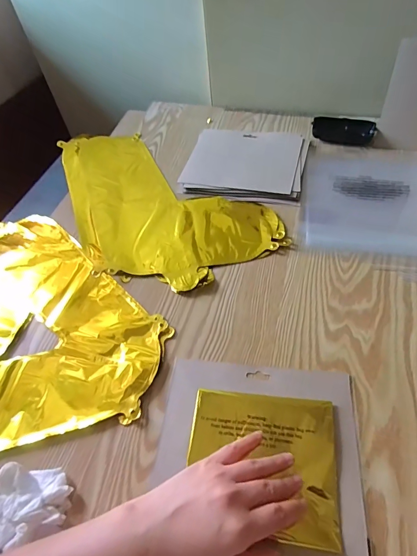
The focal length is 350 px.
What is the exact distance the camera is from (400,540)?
291 mm

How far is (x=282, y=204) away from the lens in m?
0.559

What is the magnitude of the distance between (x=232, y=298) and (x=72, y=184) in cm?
38.1

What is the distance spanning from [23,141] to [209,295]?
2.578ft

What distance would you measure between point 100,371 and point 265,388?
19.1cm

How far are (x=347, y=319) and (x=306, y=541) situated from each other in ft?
0.763

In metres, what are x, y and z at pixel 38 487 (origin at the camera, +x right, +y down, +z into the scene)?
(-0.162, 0.200, 0.331)

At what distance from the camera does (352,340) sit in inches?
15.98

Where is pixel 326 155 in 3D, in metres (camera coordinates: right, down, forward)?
(0.217, -0.225, 0.635)

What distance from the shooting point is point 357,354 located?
1.296ft

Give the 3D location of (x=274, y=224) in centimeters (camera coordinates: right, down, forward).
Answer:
(10.1, -8.1, 52.9)

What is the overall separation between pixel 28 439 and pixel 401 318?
0.440 meters

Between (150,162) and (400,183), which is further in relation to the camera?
(150,162)

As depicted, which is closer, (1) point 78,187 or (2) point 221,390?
(2) point 221,390

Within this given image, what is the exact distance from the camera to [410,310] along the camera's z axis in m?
0.425

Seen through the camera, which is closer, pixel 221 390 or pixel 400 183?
pixel 221 390

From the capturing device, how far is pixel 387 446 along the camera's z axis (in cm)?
33.5

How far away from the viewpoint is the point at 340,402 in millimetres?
362

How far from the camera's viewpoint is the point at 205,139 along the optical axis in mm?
666

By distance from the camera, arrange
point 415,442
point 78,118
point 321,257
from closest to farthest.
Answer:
point 415,442, point 321,257, point 78,118

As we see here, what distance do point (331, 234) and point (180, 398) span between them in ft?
1.048

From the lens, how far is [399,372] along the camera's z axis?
0.380m

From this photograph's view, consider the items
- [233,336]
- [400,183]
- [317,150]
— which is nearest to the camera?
[233,336]
